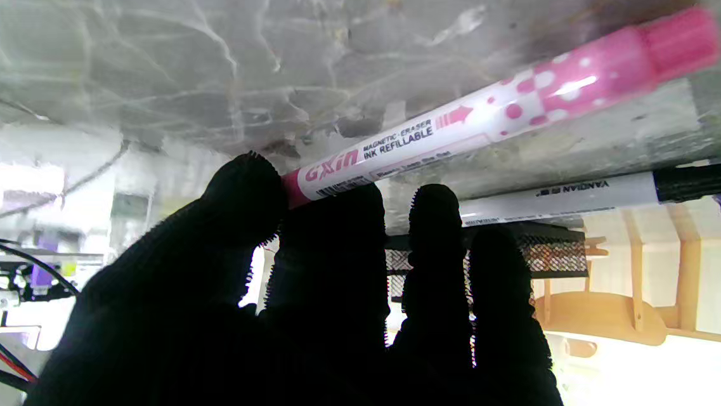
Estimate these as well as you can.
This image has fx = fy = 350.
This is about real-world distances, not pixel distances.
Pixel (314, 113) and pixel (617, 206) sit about 13cm from each other.
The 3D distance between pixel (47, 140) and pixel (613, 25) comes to 15cm.
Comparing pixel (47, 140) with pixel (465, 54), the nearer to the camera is pixel (465, 54).
